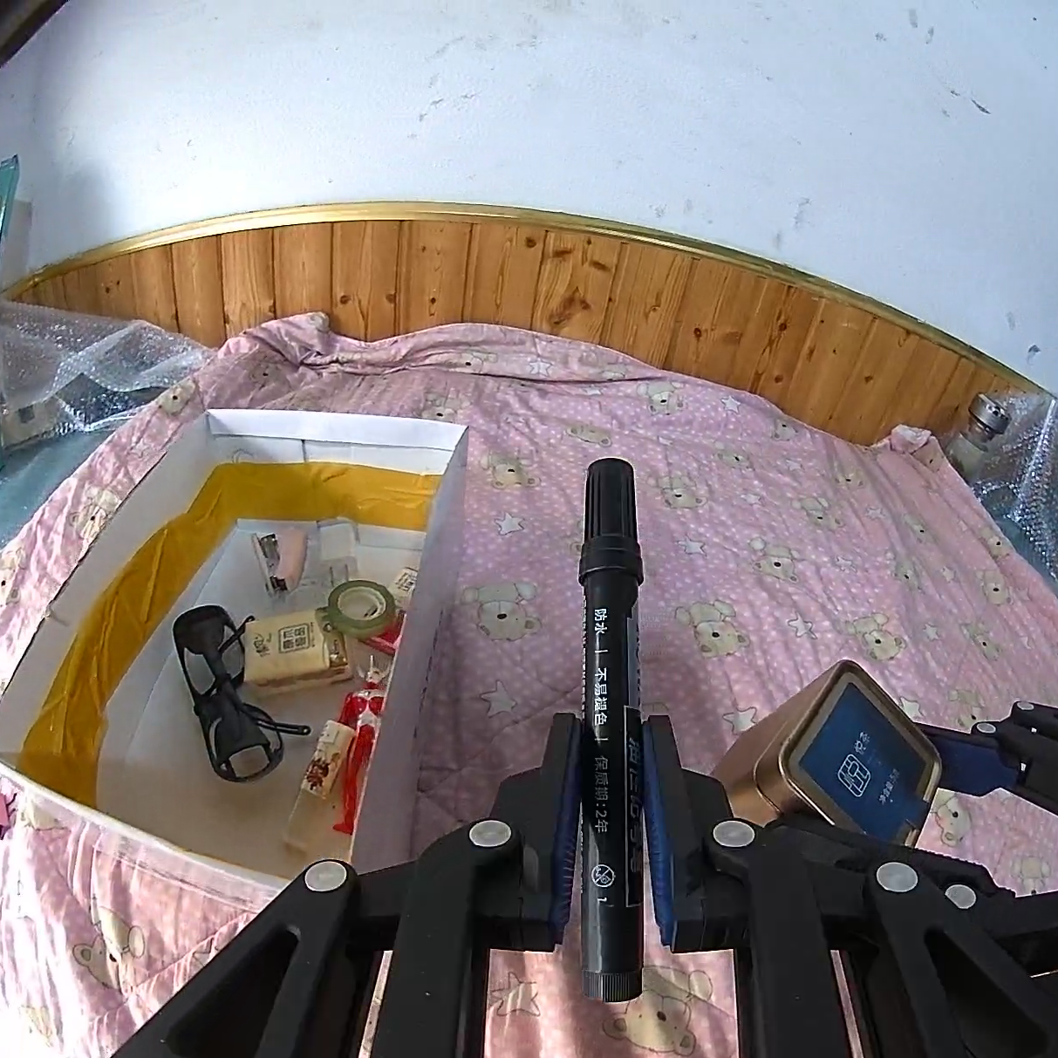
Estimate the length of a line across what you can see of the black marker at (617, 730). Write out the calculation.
True span ≈ 1.2 cm
Edge pixels: (584, 730), (641, 730)
Apparent span = 641 - 584 = 57 px
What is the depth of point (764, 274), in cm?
58.4
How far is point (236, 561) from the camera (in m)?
0.366
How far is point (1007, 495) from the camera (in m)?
0.733
